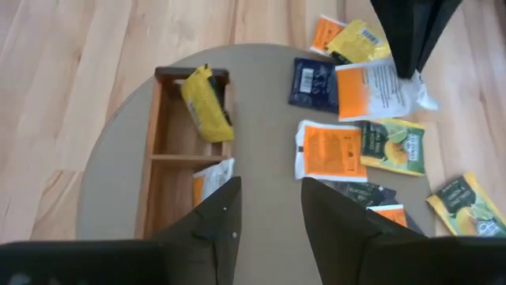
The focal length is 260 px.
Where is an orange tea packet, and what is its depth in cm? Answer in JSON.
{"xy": [327, 142], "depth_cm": 28.8}
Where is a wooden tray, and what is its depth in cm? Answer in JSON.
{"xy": [171, 183], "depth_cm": 26.1}
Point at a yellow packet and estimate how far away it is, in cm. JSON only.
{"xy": [462, 205], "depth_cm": 27.7}
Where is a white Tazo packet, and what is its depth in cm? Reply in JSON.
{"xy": [378, 96], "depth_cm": 21.2}
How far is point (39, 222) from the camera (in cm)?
25.4
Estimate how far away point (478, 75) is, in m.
0.333
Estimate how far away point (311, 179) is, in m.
0.102
